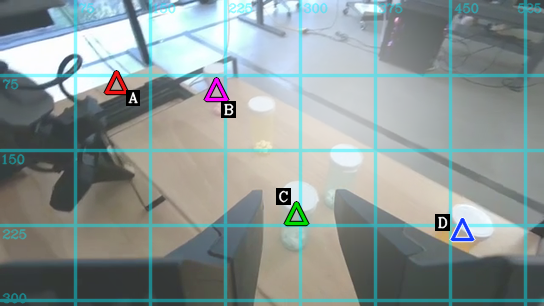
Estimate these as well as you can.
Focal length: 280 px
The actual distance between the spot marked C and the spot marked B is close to 21 centimeters.
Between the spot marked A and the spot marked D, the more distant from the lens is the spot marked A.
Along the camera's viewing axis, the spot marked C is 19 centimeters out.
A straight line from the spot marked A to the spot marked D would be 75 centimeters long.
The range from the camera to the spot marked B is 33 centimeters.
